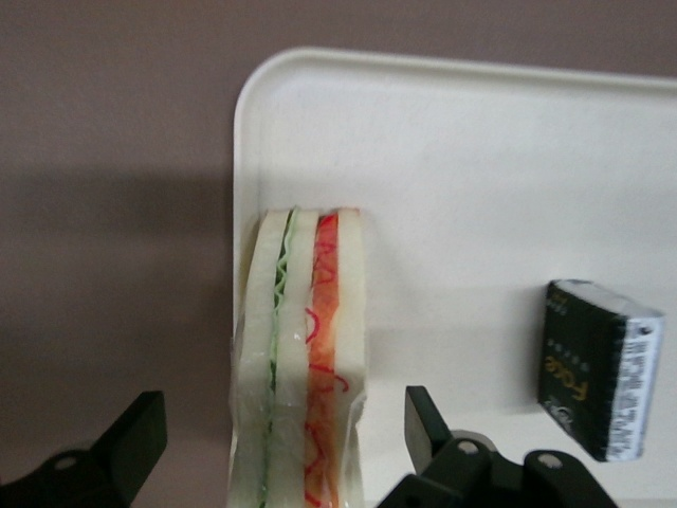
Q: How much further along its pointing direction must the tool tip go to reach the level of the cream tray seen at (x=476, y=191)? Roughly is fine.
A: approx. 6 cm
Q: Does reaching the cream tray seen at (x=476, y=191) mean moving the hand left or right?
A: right
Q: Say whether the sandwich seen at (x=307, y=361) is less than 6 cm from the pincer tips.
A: yes
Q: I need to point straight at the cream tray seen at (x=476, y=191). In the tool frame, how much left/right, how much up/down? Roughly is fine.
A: right 8 cm and up 8 cm
